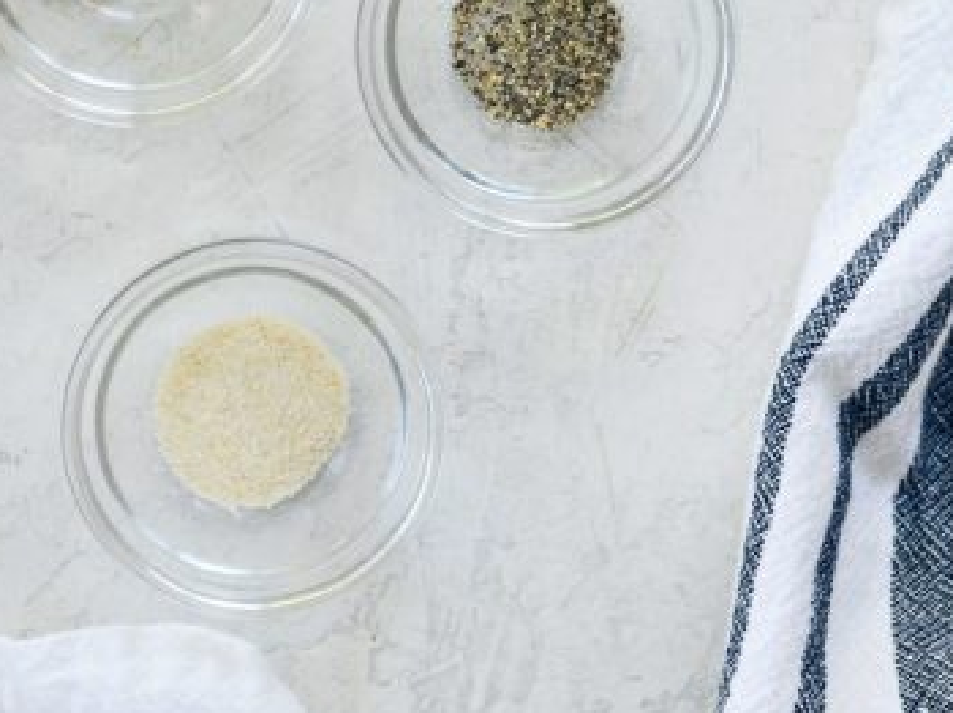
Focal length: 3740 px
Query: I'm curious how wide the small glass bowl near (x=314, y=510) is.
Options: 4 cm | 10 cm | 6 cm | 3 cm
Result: 6 cm
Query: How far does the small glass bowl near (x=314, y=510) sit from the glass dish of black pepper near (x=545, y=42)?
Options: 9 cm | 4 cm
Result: 9 cm
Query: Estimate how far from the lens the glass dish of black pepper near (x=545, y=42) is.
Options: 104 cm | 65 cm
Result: 65 cm
